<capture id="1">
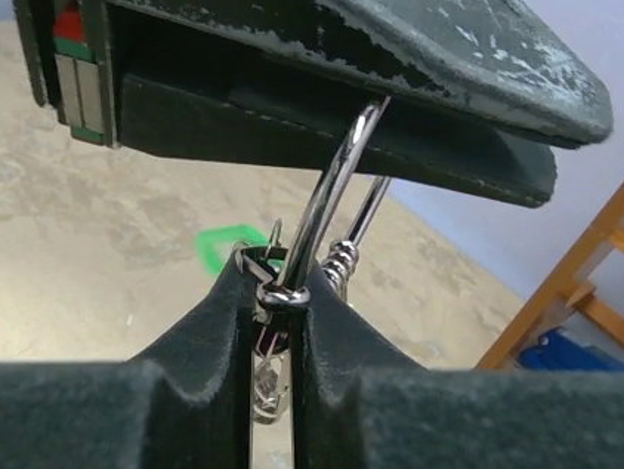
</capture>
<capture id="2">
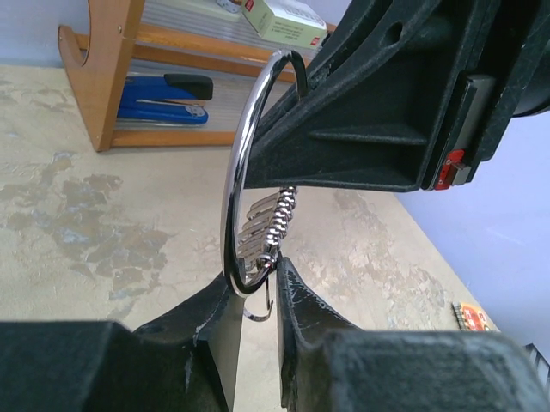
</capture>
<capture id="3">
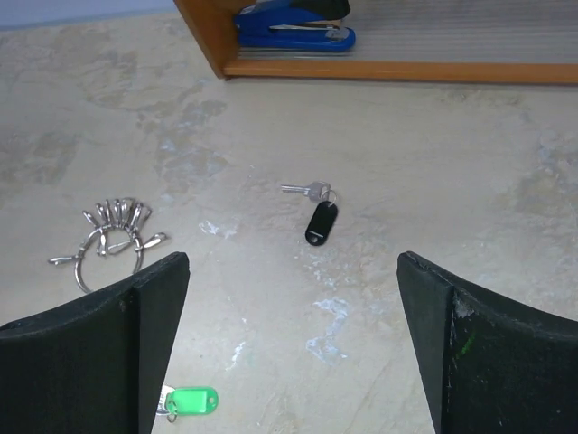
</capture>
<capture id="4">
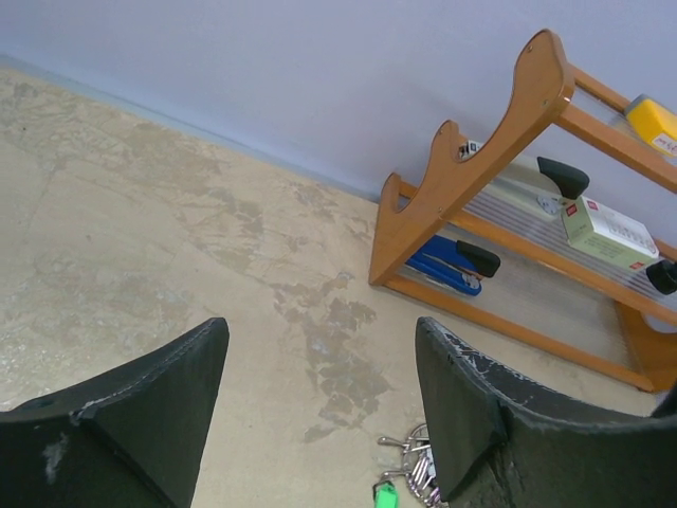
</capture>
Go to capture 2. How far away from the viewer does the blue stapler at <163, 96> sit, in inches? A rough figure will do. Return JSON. {"answer_in": 17}
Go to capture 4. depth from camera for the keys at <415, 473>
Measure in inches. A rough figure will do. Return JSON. {"answer_in": 16}
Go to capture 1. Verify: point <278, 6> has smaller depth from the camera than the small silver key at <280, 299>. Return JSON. {"answer": true}
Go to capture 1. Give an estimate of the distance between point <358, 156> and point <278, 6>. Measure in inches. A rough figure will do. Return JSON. {"answer_in": 1}
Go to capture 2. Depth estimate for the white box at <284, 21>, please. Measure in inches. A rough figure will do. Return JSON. {"answer_in": 16}
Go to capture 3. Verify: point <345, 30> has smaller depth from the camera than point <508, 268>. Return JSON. {"answer": false}
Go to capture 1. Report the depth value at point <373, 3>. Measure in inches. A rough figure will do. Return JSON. {"answer_in": 3}
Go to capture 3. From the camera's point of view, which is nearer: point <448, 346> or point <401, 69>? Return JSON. {"answer": "point <448, 346>"}
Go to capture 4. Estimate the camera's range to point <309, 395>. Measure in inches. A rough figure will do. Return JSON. {"answer_in": 16}
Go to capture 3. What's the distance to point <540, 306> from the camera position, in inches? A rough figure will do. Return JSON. {"answer_in": 12}
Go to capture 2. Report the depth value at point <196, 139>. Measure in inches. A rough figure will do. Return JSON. {"answer_in": 18}
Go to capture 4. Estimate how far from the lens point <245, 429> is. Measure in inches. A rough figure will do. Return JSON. {"answer_in": 15}
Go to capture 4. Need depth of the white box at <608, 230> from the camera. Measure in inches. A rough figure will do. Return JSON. {"answer_in": 18}
